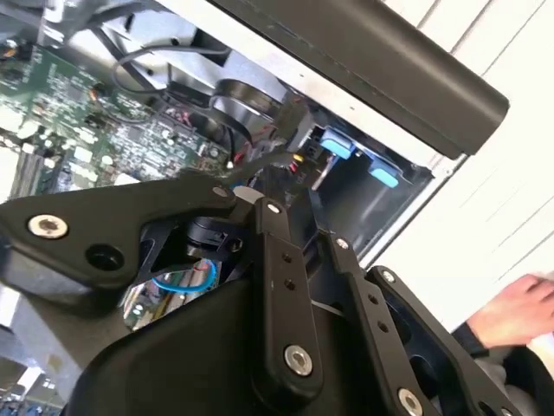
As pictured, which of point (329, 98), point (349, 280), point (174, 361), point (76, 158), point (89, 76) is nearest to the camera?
point (174, 361)

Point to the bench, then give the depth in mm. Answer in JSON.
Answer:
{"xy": [511, 198], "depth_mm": 366}

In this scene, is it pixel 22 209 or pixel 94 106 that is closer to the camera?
pixel 22 209

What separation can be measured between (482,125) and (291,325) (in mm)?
146

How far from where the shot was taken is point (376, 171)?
0.599ft

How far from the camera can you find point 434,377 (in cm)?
9.2

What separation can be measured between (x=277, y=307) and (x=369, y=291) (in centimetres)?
3.6

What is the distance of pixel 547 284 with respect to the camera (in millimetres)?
554

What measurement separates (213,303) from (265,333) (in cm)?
1.6

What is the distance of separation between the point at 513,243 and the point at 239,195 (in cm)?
40.1

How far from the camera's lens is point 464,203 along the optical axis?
36.9cm

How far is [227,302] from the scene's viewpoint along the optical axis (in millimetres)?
80

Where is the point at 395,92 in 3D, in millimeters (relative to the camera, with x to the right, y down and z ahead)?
(54, -52, 155)

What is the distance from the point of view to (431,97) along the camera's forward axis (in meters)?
0.157

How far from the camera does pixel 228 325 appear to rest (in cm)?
7.4

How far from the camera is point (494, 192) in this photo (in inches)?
14.27

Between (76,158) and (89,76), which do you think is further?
(76,158)

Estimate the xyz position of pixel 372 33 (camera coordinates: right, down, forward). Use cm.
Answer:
(4.1, -7.4, 14.6)
